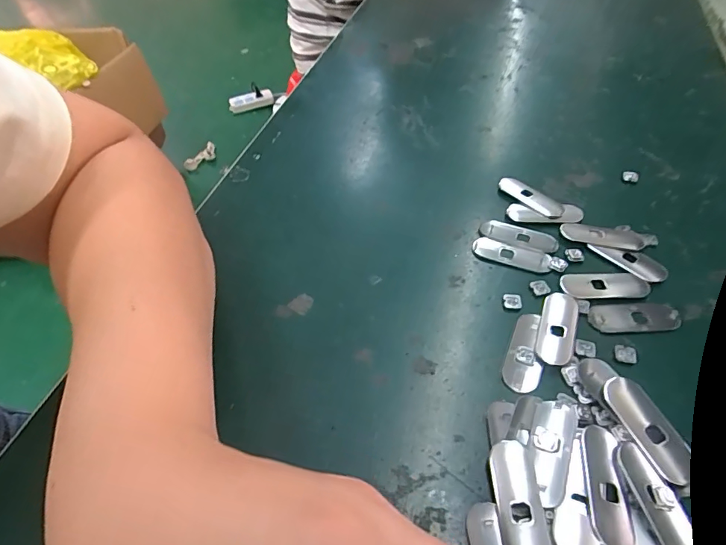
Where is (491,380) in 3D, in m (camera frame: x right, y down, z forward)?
(0.067, 0.057, 0.232)

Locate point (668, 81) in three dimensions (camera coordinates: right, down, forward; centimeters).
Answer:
(29.0, -18.1, 41.8)

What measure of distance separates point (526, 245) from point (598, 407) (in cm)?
11.0

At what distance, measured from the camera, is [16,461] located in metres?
0.241

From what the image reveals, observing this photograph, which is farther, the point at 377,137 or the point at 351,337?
the point at 377,137

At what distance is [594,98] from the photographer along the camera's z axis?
0.411 metres

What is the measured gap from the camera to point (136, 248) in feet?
0.669

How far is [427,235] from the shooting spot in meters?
0.303

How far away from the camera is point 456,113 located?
0.397 metres

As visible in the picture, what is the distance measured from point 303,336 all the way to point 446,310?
0.085 m

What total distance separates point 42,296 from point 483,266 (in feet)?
4.316

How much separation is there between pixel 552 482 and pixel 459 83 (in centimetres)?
36.5

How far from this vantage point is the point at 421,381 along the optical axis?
0.761 ft

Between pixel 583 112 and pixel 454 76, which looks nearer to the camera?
pixel 583 112

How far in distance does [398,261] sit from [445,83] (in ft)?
0.780

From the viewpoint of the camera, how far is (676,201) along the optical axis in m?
0.317

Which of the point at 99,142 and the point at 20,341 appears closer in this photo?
the point at 99,142

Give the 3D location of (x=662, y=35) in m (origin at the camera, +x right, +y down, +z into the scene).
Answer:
(0.321, -0.253, 0.472)

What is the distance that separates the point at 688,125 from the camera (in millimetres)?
368

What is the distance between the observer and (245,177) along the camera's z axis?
343mm

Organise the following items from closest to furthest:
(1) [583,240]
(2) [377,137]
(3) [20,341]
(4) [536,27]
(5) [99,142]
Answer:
(5) [99,142] < (1) [583,240] < (2) [377,137] < (4) [536,27] < (3) [20,341]

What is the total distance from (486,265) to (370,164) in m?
0.135

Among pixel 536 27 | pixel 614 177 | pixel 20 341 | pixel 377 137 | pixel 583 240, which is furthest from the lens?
pixel 20 341
